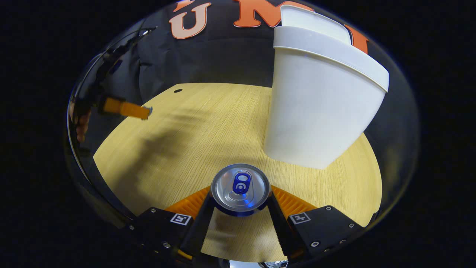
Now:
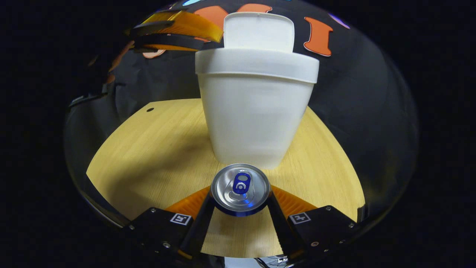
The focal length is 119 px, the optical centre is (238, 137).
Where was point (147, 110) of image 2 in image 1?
[174, 91]
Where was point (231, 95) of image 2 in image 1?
[319, 78]
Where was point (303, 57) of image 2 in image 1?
moved
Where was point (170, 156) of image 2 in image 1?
[204, 144]
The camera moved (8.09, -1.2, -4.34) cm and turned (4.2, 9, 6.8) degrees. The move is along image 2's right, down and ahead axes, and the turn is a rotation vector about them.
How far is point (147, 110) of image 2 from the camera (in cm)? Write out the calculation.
In image 1: (174, 91)
Lens distortion: too large to triangulate
Depth ≈ 55.2 cm
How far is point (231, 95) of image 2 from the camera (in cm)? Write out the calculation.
In image 1: (319, 78)
Lens distortion: too large to triangulate
Depth ≈ 16.7 cm
